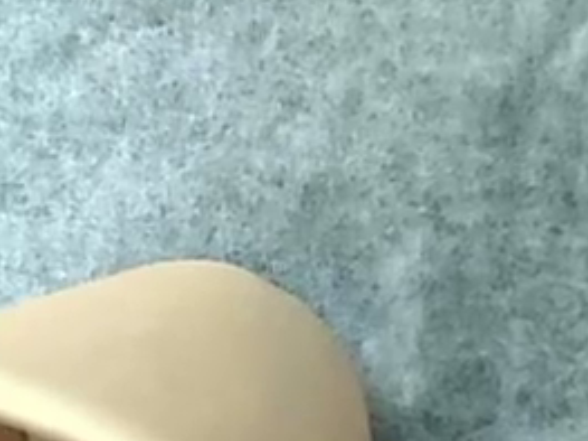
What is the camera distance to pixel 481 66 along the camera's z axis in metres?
0.152

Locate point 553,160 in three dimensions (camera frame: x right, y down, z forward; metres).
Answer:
(0.038, -0.009, 0.146)

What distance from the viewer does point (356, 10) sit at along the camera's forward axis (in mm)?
160

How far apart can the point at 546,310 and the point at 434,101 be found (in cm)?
3.6

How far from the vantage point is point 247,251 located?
0.160 m

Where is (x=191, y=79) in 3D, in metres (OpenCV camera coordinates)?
(-0.016, -0.022, 0.168)

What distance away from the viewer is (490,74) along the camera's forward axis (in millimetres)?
151

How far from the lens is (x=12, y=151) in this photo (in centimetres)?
17.7

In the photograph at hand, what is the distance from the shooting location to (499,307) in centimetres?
14.5

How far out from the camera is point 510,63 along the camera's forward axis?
0.494 feet

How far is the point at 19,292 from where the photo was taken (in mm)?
172

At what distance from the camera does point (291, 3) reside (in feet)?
0.538

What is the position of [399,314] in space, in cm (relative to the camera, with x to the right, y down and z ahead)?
(1.6, 1.4, 15.0)

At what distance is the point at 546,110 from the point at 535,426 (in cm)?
4.6

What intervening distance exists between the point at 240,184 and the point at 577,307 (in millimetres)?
56

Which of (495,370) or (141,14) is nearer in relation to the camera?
(495,370)

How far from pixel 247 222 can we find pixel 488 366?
44 millimetres

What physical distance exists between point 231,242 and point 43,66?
0.044 m

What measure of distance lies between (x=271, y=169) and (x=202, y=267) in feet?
0.064
